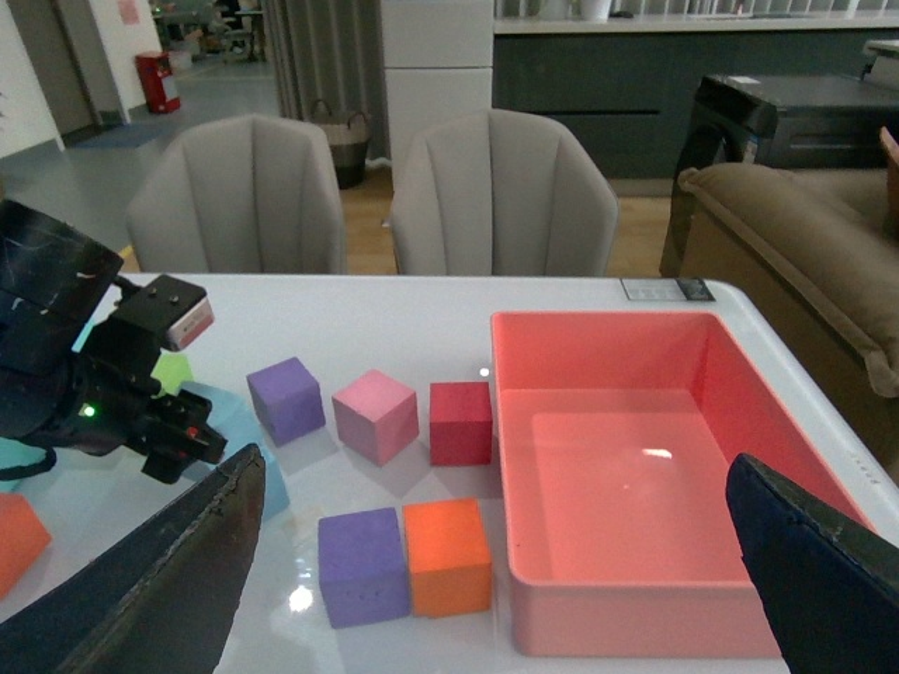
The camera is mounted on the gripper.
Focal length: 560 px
distance from fingertips to the orange cube at (451, 565): 33.0 centimeters
